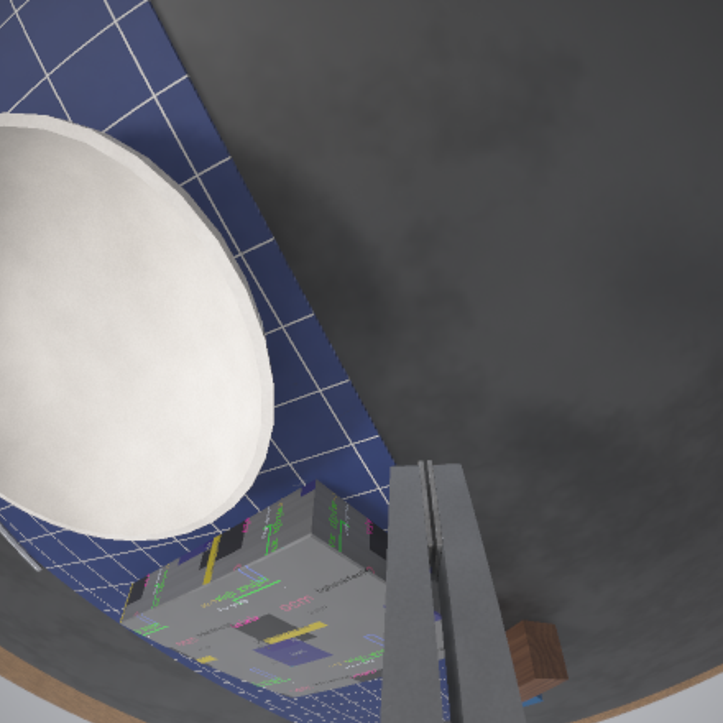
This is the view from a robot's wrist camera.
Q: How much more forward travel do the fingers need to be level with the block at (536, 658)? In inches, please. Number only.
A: 0.8
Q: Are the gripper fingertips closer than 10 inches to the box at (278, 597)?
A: Yes
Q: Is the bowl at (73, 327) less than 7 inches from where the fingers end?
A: Yes
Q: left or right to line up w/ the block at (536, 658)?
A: right
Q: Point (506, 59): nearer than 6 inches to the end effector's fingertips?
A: Yes
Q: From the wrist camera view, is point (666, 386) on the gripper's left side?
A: No
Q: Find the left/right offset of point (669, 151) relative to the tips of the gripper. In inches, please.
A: right: 3.0
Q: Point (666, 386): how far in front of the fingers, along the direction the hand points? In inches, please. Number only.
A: 2.1
